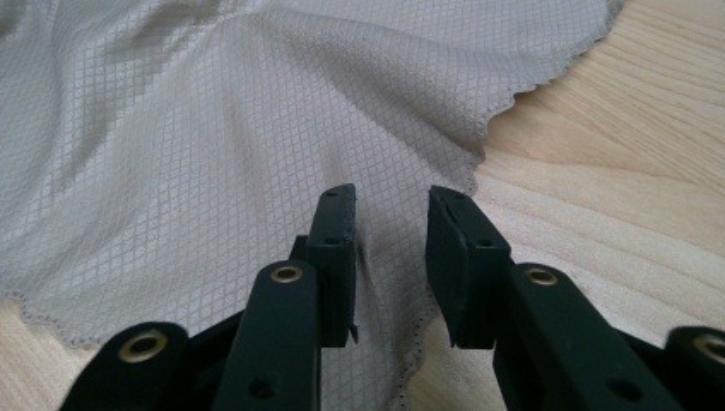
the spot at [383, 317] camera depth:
9 cm
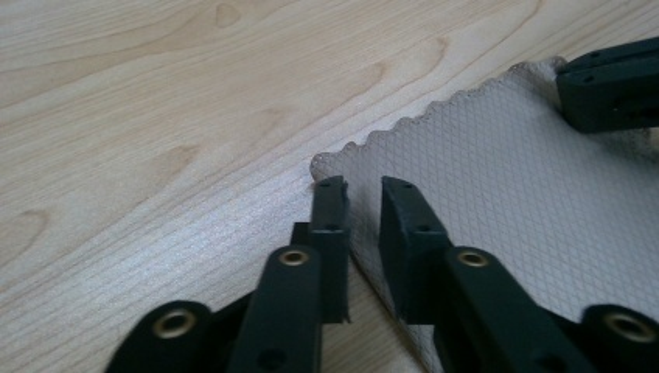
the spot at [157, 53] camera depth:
14 cm
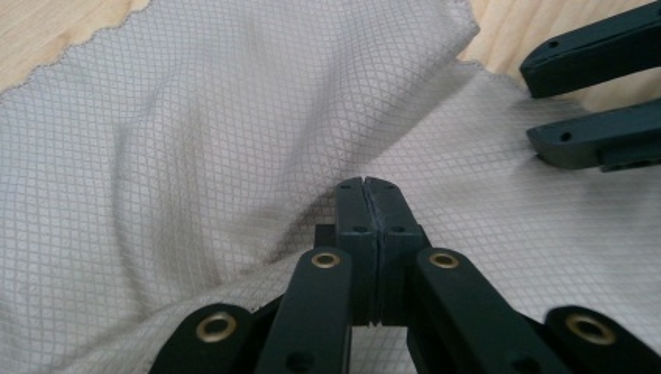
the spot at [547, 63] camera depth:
12 cm
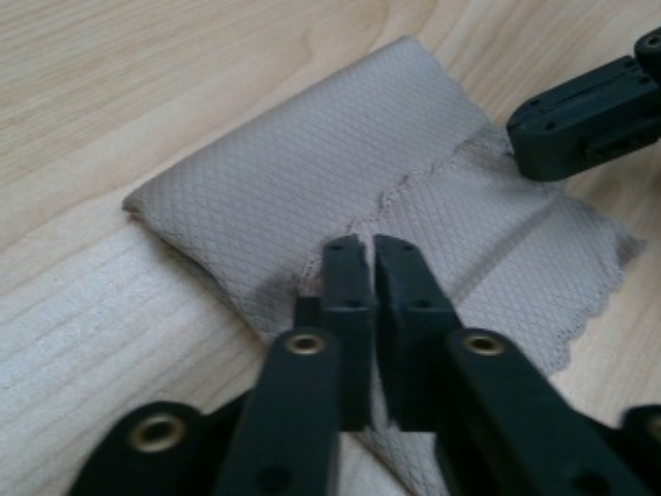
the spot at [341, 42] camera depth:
18 cm
